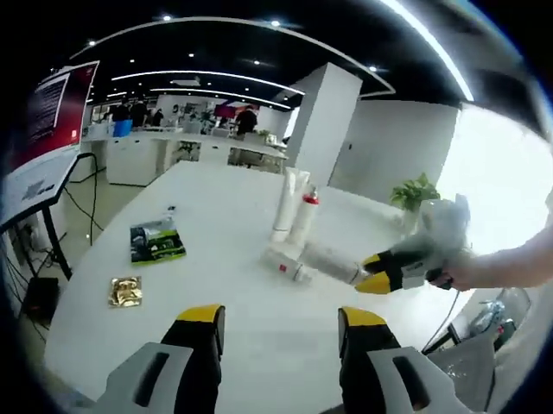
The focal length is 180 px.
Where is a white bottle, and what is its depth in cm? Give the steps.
Location: (300, 230)
Edges: (294, 244), (316, 188)
Apparent size = √((316 − 294)² + (244 − 188)²) = 60 px
Actual size ≈ 15.5 cm
Distance from the camera = focal length × actual size ÷ apparent size = 180 × 15.5 ÷ 60 = 46.5 cm
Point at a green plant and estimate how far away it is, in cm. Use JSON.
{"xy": [408, 196], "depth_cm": 89.5}
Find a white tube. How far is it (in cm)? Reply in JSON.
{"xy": [296, 178], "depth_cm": 40.2}
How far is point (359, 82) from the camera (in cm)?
212.2
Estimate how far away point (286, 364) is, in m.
0.200
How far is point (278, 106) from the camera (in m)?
4.975
